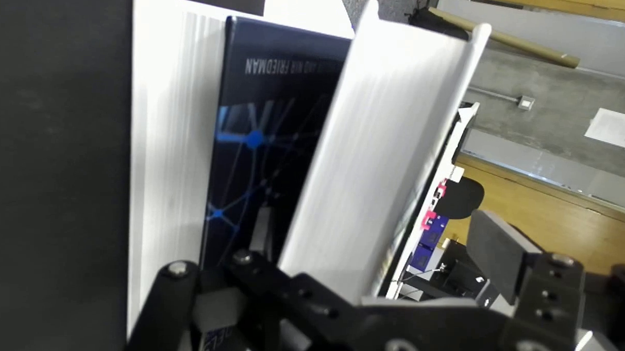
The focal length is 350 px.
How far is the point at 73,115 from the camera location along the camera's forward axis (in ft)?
0.413

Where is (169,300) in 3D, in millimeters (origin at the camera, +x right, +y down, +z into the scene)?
(-38, 33, 92)

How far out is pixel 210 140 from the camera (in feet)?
0.436

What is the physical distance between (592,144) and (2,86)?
3.249 metres

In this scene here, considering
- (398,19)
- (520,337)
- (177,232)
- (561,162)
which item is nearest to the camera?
(520,337)

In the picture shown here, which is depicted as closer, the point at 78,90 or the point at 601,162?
the point at 78,90

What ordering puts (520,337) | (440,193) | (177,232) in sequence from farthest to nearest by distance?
(440,193)
(177,232)
(520,337)

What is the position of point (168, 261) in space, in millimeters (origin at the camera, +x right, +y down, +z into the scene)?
(-71, 43, 172)

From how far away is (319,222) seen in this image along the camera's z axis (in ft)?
0.462

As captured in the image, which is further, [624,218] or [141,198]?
[624,218]

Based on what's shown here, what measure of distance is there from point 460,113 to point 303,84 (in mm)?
1874

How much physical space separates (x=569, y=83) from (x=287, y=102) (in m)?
3.103

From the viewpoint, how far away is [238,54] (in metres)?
0.116

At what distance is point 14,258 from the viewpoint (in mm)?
127

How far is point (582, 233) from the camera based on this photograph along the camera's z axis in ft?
10.525

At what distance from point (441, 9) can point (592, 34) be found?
1.167m

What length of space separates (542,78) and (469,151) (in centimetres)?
89.2

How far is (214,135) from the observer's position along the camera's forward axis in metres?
0.124

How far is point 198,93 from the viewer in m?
0.132

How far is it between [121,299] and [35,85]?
0.394ft

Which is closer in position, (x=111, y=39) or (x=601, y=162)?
(x=111, y=39)

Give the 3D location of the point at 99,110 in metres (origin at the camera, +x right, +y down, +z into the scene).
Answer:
(-0.082, -0.025, 0.133)

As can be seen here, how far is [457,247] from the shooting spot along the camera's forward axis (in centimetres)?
219.0
